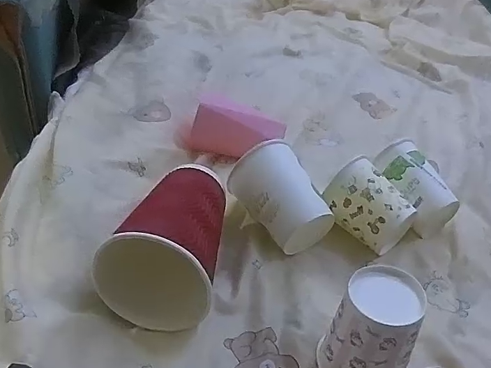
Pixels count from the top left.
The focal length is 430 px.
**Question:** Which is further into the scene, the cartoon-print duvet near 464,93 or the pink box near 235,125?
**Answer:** The cartoon-print duvet is further away.

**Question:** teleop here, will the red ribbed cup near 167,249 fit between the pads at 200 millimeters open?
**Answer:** yes

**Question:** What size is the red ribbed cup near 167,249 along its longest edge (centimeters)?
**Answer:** Around 12.8 centimeters long.

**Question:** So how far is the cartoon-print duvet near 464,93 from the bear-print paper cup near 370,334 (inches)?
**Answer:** Estimated: 23.9 inches.

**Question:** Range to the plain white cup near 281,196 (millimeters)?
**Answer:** 347 millimeters or so.

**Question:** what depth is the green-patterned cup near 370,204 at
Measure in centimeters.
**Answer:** Around 35.1 centimeters.

